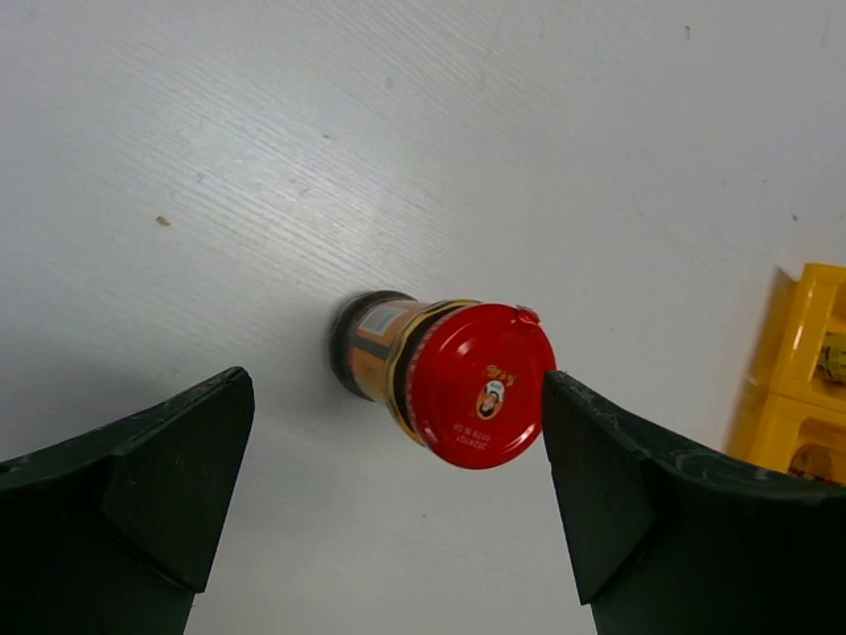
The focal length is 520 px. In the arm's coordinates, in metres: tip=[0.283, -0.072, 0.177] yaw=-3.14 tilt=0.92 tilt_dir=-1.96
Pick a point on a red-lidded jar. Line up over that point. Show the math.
Red-lidded jar: at (456, 367)
Going straight down, the gripper lands at: (277, 335)
Offset right in the picture ≈ 0.038 m
Offset up in the picture ≈ -0.003 m
Picture right, in the arm's axes = (cos(yaw), sin(yaw)) = (cos(-3.14), sin(-3.14)) = (-1.000, -0.002)
Picture up, in the arm's axes = (-sin(yaw), cos(yaw)) = (0.002, -1.000)
Move = offset right * picture right + offset up * picture up = 0.038 * (-1.000, -0.002) + (-0.003) * (0.002, -1.000) = (-0.038, 0.003) m
Goal = tip + move = (0.283, -0.072) + (-0.038, 0.003) = (0.245, -0.069) m
Distance to move = sqrt((-0.038)^2 + 0.003^2) = 0.038 m
Lined up before moving (within 0.02 m)? 0.038 >= 0.02, so no
